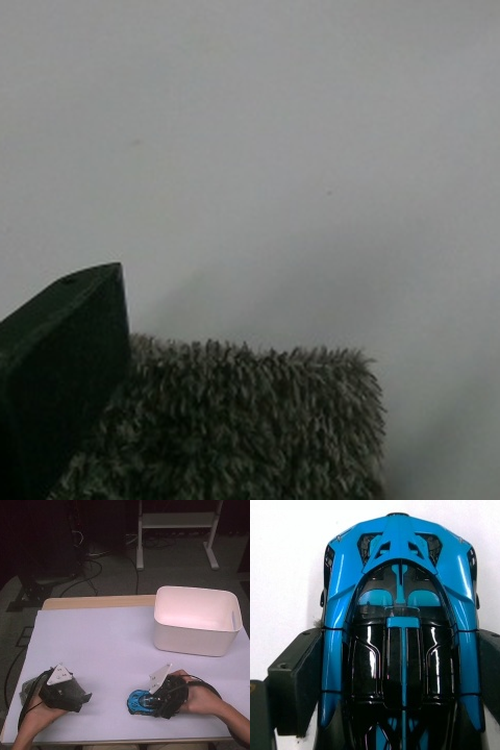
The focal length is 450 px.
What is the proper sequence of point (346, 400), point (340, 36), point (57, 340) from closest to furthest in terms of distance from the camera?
1. point (57, 340)
2. point (346, 400)
3. point (340, 36)

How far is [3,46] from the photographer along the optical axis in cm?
23.1

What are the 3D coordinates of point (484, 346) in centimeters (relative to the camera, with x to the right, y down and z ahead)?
(7.2, 3.0, 13.1)

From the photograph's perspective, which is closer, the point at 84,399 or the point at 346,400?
the point at 84,399

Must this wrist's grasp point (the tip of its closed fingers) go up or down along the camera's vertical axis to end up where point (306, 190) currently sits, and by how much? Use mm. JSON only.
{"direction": "up", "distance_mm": 30}

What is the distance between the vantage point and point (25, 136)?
0.196 meters

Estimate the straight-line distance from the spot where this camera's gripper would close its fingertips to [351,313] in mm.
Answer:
34

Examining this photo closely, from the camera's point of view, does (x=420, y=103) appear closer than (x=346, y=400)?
No

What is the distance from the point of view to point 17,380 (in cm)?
6.4

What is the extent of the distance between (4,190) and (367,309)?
0.142 metres

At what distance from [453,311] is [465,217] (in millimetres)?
38

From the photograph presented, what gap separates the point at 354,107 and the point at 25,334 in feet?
0.531

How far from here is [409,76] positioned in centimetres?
19.8

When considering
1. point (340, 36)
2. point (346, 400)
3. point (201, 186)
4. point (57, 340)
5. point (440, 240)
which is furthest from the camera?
point (340, 36)

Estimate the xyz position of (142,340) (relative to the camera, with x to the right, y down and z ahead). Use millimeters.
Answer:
(-32, 27, 140)

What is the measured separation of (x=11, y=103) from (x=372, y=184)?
0.160m

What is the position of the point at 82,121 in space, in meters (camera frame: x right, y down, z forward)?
(-0.070, -0.054, 0.198)

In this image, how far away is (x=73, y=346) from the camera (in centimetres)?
7.7

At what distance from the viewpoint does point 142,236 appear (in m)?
0.165

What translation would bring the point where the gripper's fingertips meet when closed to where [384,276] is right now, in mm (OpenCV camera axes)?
(23, 1, 36)

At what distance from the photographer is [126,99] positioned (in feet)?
0.669

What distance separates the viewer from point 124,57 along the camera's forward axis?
0.721ft

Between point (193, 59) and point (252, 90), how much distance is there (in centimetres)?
3.7

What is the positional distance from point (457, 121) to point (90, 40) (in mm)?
177

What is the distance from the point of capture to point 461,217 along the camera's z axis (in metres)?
0.156

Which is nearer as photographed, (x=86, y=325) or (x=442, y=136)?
(x=86, y=325)

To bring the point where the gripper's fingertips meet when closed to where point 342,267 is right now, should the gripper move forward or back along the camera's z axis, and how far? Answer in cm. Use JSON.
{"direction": "forward", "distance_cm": 3.9}
